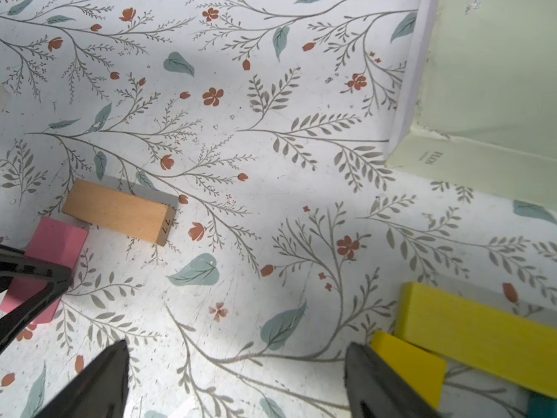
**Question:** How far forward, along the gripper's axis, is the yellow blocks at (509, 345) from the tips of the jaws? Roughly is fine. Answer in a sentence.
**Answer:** Looking down the gripper's axis, the fingertips are behind the yellow blocks at (509, 345) by 0.03 meters.

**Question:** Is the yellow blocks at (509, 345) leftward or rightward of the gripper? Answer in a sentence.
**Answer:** Relative to the end effector, the yellow blocks at (509, 345) falls on the right.

